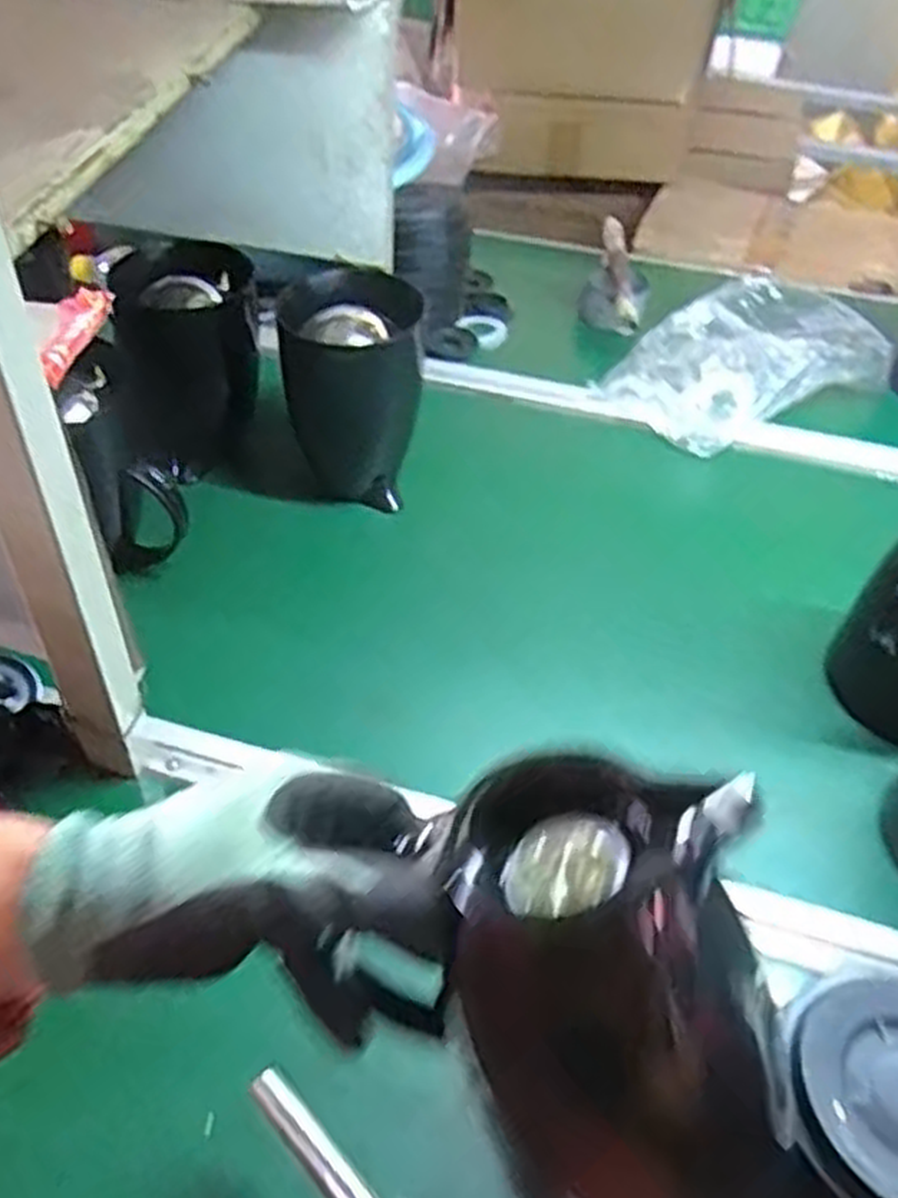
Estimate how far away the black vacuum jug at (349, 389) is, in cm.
85.9
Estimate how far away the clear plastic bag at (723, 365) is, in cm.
102.7
